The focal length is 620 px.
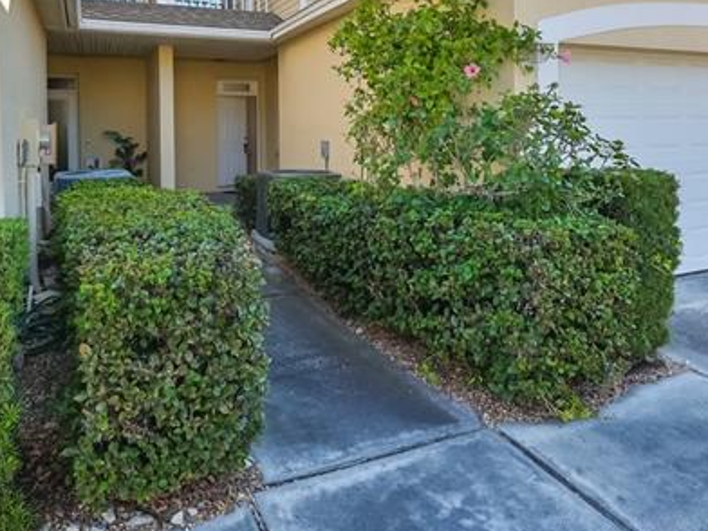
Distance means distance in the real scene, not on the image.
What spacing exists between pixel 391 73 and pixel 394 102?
0.25 m

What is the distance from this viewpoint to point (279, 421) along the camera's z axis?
151 inches

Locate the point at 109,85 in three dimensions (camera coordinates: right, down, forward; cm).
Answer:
(-500, -372, 1205)

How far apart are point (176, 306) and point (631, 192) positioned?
3283 mm

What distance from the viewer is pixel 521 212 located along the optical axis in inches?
170

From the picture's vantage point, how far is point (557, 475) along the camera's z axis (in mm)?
3363

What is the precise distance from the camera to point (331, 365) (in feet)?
15.1

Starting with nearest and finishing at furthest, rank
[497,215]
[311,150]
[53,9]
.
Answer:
[497,215]
[53,9]
[311,150]

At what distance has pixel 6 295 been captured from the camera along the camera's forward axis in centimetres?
261

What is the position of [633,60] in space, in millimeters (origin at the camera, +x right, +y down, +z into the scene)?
(2693, -2022, 5797)

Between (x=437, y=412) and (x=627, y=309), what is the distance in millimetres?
1413

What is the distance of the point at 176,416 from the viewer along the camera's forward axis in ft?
9.57

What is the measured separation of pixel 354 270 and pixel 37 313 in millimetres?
2417

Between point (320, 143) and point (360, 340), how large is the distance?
448cm

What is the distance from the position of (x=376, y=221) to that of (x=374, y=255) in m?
0.27

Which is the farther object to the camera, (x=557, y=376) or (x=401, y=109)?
(x=401, y=109)

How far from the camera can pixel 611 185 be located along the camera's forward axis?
446 centimetres

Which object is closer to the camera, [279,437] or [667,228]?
[279,437]

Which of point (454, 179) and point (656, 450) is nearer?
point (656, 450)

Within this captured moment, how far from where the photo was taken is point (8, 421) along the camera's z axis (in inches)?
102

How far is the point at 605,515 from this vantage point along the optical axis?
3.08 meters

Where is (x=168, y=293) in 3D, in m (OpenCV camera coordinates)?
(-0.81, 0.09, 2.77)

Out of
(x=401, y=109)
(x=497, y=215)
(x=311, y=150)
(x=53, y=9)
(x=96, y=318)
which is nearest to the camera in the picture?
(x=96, y=318)
